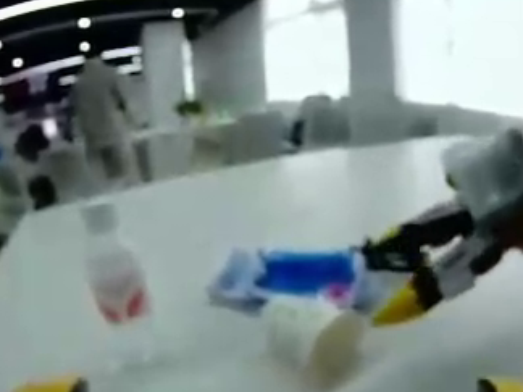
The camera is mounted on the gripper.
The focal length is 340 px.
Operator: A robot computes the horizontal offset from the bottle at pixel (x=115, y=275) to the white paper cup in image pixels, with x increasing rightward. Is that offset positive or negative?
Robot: positive
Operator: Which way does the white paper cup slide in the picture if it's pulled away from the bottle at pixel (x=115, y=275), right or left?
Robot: right
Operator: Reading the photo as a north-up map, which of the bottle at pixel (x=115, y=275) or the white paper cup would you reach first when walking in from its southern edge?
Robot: the white paper cup
